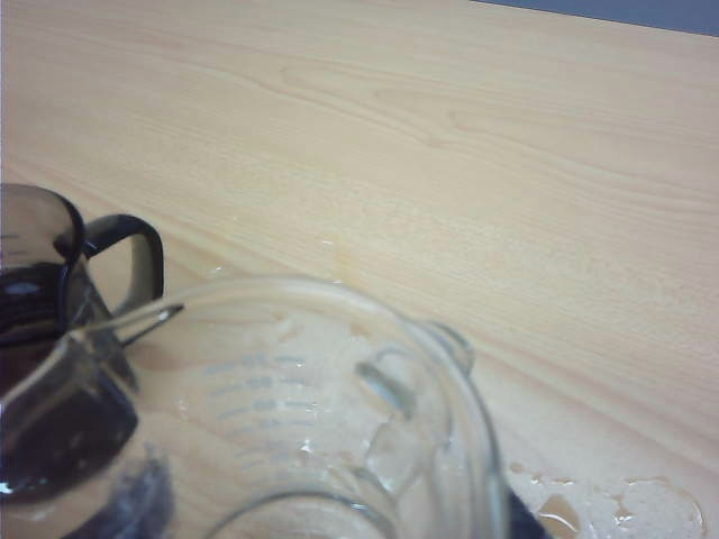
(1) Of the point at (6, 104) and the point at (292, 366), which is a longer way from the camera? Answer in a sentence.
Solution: It's the point at (6, 104).
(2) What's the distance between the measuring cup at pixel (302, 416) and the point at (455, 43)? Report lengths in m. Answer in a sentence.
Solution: The distance is about 0.302 meters.
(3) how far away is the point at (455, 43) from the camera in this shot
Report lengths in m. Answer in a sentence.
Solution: The depth is 0.358 meters.
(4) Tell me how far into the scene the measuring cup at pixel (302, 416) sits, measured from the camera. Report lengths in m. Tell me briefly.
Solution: 0.147 meters, roughly.
